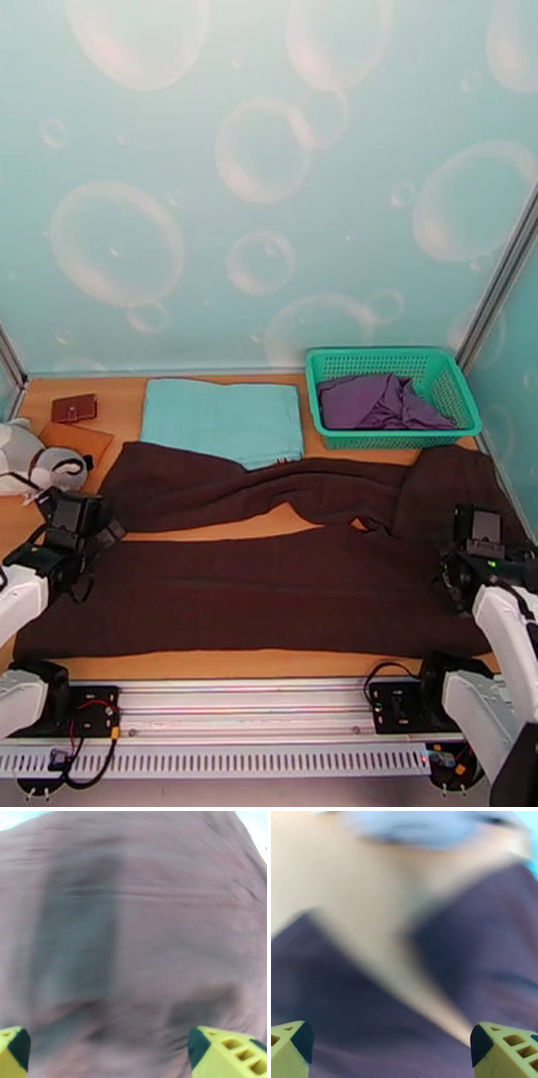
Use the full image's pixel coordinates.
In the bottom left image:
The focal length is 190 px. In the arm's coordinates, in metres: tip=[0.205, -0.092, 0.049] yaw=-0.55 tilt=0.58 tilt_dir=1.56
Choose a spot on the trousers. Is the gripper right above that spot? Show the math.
Trousers: at (113, 934)
Spot straight below the gripper: (131, 1016)
Error right in the image ≈ -0.013 m
Error up in the image ≈ 0.060 m
Image right, in the arm's axes = (cos(yaw), sin(yaw)) = (cos(-0.55), sin(-0.55)) = (0.853, -0.523)
Image up, in the arm's axes = (-sin(yaw), cos(yaw)) = (0.523, 0.853)
Move = error right × image right + error up × image up = -0.013 × (0.853, -0.523) + 0.060 × (0.523, 0.853) = (0.020, 0.058) m
Target = tip + move = (0.205, -0.092) + (0.020, 0.058) = (0.225, -0.034) m
Length of the move = √(0.020² + 0.058²) = 0.061 m
Lined up (within 0.02 m)? 0.061 ≥ 0.02, so no
